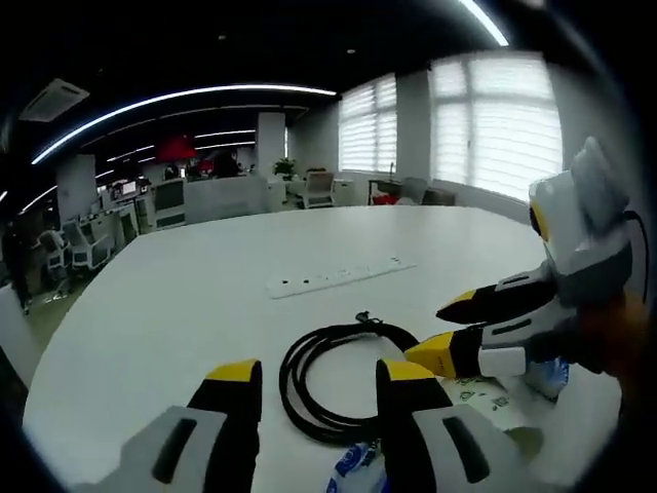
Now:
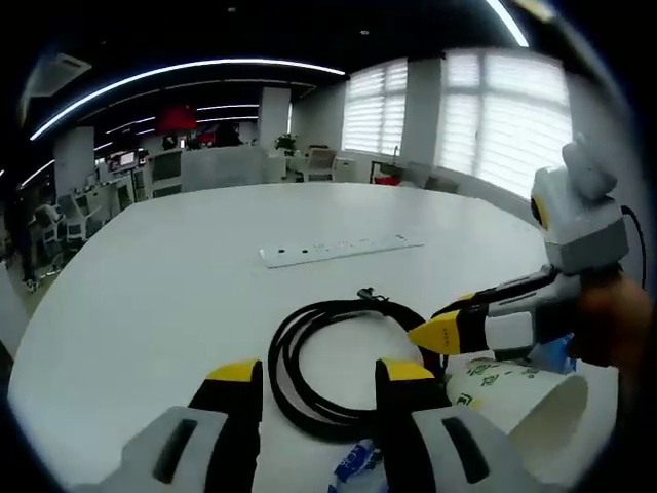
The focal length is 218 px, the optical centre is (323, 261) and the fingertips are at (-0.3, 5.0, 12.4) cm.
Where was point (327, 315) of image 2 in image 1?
[329, 340]
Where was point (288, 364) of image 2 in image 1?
[296, 384]
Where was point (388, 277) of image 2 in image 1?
[384, 300]
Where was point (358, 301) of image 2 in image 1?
[357, 325]
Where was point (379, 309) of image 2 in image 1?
[375, 331]
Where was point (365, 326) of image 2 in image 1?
[364, 347]
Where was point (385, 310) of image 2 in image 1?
[380, 331]
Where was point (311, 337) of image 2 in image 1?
[316, 360]
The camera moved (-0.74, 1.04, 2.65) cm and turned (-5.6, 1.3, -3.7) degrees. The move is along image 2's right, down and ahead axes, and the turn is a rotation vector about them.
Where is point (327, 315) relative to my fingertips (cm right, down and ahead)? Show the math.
Same point in image 1: (329, 340)
Lens distortion: small
Without the rotation = (329, 340) rotated by (5.6, -1.3, 3.7) degrees = (320, 317)
Shift in x = 320 - 327 = -7 px, too small to triangulate
Depth ≈ 19.7 cm
Right of the camera = (x - centre x) · depth / focal length = (327 - 323) · 19.7 / 218 = 0.4 cm
Down from the camera = (y - centre y) · depth / focal length = (315 - 261) · 19.7 / 218 = 4.9 cm
From the fingertips = (right, down, depth) - fingertips = (0.4, 4.9, 19.7) - (-0.3, 5.0, 12.4) = (0.7, -0.1, 7.3) cm
Is that point where the fingertips would close? no
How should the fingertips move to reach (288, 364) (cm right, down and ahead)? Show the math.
Same point in image 1: (296, 384)
Lens distortion: too large to triangulate
Depth ≈ 14.7 cm
Right of the camera ≈ -2.6 cm
Down from the camera ≈ 7.6 cm
From the fingertips = (right, down, depth) - fingertips = (-2.6, 7.6, 14.7) - (-0.3, 5.0, 12.4) = (-2.3, 2.6, 2.3) cm
Is that point where the fingertips would close? no
